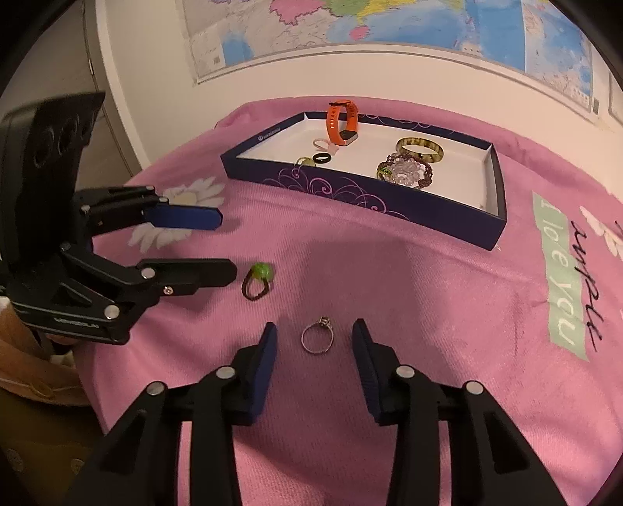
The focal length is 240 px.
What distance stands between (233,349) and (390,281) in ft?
0.342

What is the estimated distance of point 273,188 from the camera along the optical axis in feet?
0.773

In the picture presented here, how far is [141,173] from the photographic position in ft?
1.255

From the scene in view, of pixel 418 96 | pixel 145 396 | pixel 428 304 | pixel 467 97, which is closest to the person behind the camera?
pixel 145 396

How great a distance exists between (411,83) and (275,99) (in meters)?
0.291

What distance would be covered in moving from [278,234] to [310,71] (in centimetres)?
39.7

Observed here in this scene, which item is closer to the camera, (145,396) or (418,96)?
(145,396)

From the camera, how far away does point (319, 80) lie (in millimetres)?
360

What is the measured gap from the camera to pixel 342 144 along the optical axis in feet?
0.916

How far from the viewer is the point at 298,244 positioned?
0.582 feet

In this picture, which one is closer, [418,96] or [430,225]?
[430,225]

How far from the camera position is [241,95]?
18.36 inches

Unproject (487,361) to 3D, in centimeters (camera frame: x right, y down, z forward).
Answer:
(9.8, 5.1, 10.0)

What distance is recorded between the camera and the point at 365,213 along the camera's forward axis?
19.0 cm

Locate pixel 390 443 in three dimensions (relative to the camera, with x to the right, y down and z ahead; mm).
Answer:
(37, 81, 86)

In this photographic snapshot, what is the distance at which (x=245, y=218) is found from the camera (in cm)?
20.8
